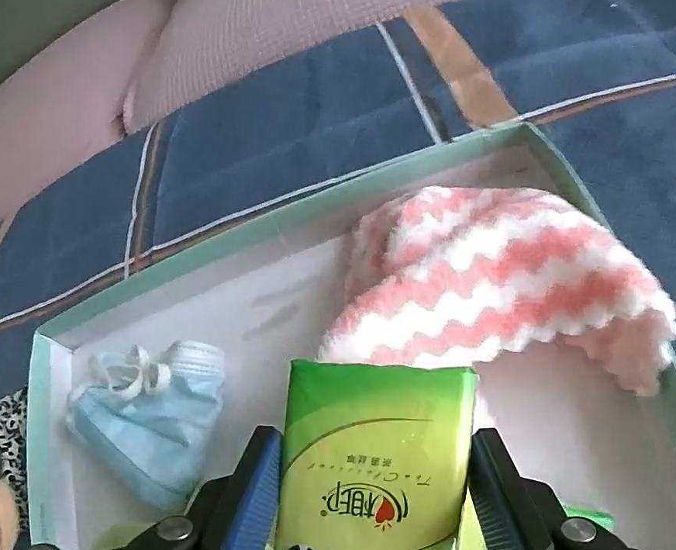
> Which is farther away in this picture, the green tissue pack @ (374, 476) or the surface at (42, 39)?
the surface at (42, 39)
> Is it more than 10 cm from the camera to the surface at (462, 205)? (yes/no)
yes
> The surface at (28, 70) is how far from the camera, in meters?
0.709 m
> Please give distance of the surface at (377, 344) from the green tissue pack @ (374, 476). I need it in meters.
0.049 m
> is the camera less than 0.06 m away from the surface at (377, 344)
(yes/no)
no
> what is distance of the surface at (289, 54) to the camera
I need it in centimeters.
36.4 cm
